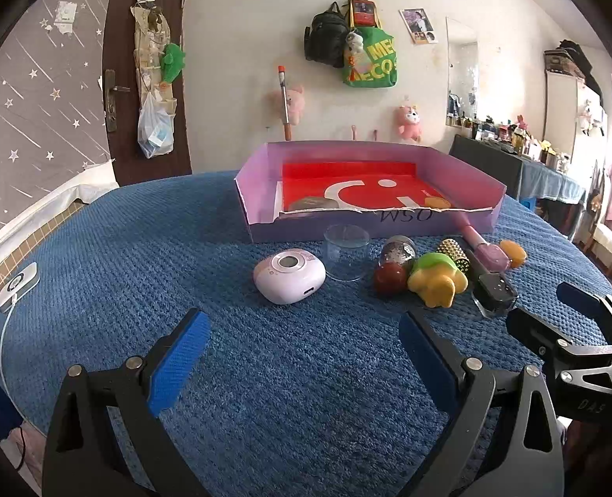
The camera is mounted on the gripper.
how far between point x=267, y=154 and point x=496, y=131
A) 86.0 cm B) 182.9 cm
B) 182.9 cm
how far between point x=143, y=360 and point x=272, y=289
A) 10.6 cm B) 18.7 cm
A) 10.6 cm
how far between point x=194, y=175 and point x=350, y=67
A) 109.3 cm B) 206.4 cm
A) 109.3 cm
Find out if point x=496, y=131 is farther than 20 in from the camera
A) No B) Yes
B) Yes
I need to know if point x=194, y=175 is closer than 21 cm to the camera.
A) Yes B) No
B) No
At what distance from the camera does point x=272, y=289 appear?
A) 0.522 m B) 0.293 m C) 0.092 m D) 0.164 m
D) 0.164 m
